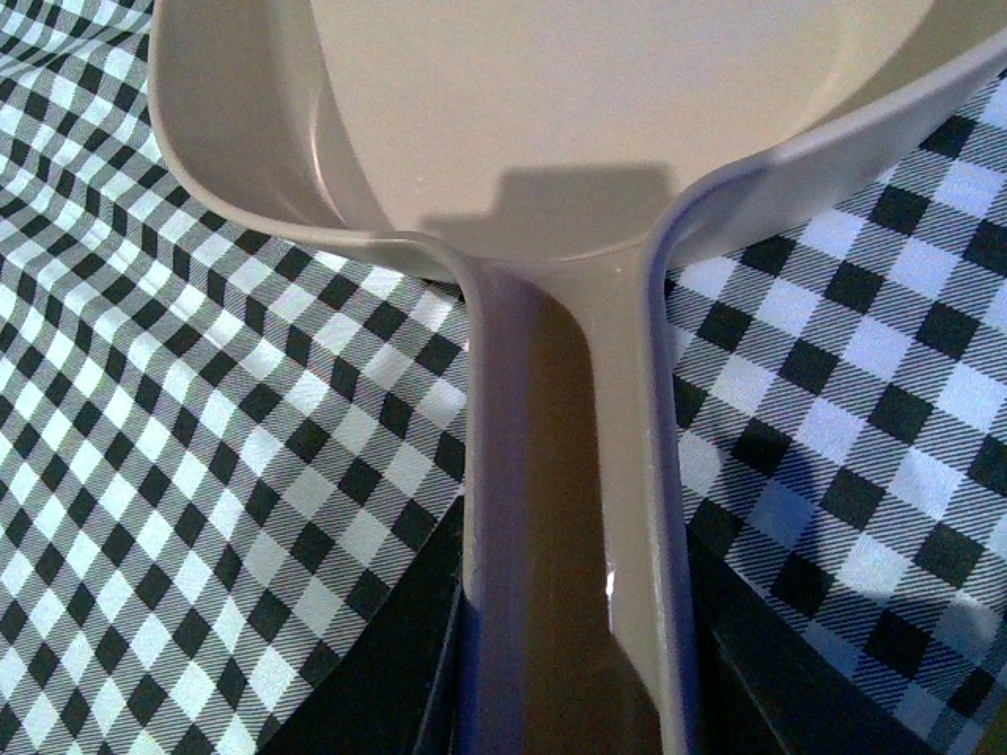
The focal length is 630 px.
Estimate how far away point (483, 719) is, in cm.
7.4
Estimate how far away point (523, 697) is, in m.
0.08
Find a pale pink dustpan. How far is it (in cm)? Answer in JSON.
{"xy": [529, 153], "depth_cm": 17.3}
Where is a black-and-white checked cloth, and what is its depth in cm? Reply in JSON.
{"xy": [232, 401], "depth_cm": 18.7}
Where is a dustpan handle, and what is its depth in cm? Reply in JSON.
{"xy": [603, 667], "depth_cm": 8.1}
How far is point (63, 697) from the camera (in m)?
0.18
